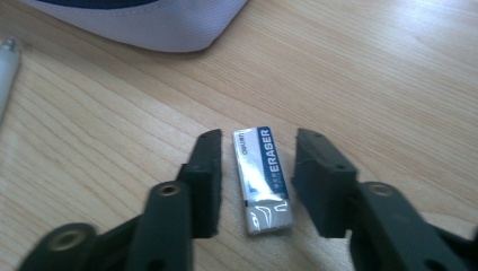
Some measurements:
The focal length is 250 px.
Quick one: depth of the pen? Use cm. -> 14.2
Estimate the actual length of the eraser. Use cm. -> 4.3
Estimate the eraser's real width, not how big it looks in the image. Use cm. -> 1.6
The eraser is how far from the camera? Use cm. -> 9.6
